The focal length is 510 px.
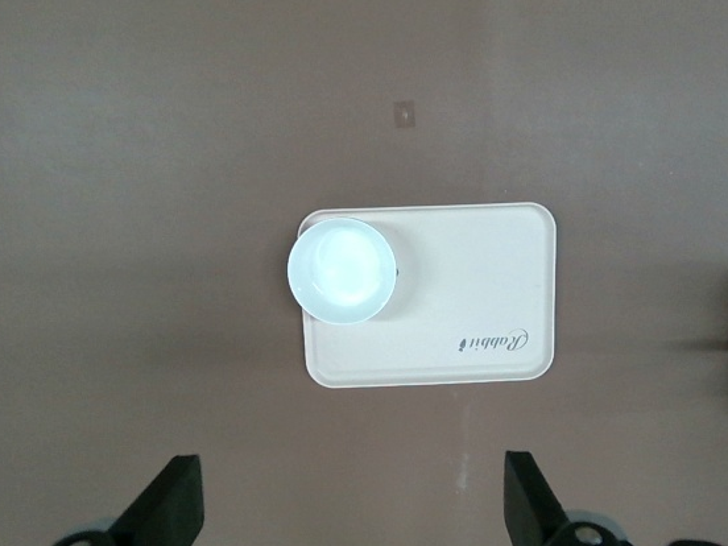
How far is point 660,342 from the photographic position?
623 millimetres

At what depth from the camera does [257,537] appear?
2.232ft

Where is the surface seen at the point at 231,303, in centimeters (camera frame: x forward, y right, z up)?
(62.9, -16.0, -3.8)

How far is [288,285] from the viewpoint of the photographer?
24.52 inches

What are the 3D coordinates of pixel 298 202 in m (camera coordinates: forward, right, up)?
(0.606, -0.076, 0.083)

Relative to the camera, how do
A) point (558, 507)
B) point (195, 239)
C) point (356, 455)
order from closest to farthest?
point (558, 507)
point (195, 239)
point (356, 455)

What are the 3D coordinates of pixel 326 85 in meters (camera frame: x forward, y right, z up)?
(0.583, -0.043, 0.214)

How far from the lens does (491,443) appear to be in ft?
2.133

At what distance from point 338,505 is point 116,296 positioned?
1.265ft

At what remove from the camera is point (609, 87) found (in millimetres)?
573

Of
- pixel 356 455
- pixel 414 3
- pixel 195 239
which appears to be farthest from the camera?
pixel 356 455

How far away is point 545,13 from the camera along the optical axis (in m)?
0.562

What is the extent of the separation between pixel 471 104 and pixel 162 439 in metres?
0.561

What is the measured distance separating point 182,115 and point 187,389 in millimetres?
332

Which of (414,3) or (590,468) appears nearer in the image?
(414,3)

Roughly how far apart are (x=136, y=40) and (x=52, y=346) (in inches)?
14.95

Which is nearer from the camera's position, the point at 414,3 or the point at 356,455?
the point at 414,3

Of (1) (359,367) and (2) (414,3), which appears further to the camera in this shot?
(1) (359,367)

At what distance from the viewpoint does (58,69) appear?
1.930 ft

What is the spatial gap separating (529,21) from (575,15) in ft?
0.174

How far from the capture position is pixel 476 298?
0.618 meters

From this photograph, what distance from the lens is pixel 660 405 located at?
2.088 ft

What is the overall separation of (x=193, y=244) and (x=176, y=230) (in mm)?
26
